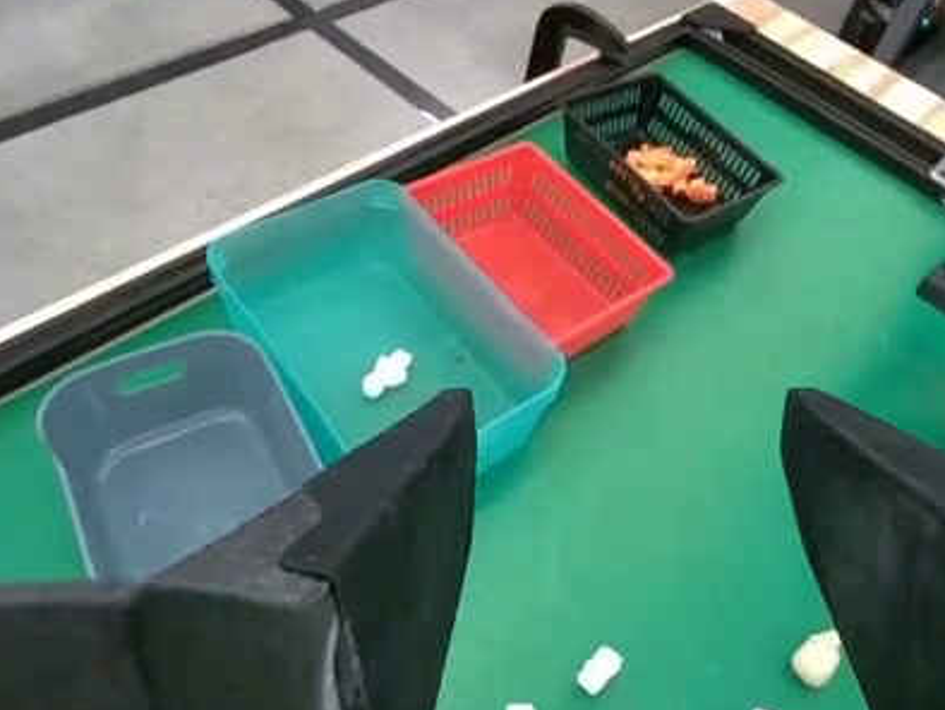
Input: Is the claim 'the grey bin at (171, 428) is not on the right side of the photo' correct? Return JSON.
Output: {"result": "yes"}
Input: If the grey bin at (171, 428) slid sideways at a constant speed, which way, left or right, would get it out of the photo later? Return JSON.
Output: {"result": "right"}
